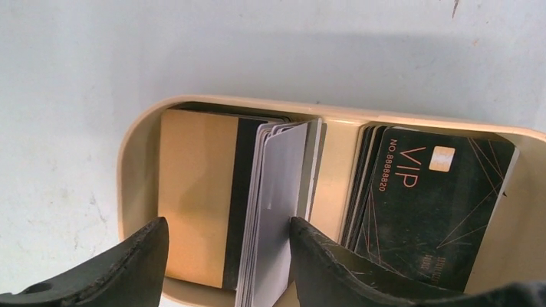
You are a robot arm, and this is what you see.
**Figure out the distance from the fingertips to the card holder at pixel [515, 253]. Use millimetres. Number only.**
138

